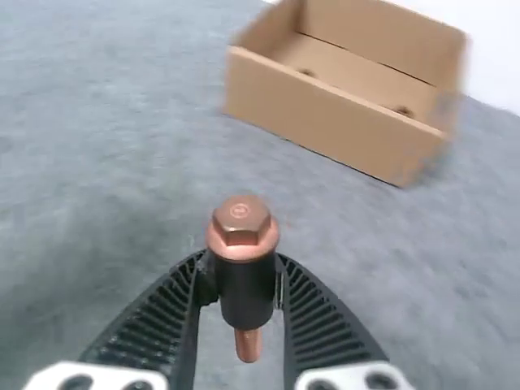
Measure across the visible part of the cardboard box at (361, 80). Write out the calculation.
Actual size ≈ 19.7 cm
Opposite edges: (241, 33), (455, 118)
Size in pixels = √((455 - 241)² + (118 - 33)²) = 230 px
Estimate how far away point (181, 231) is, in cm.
26.9
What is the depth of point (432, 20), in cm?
39.9
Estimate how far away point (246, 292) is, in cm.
11.6
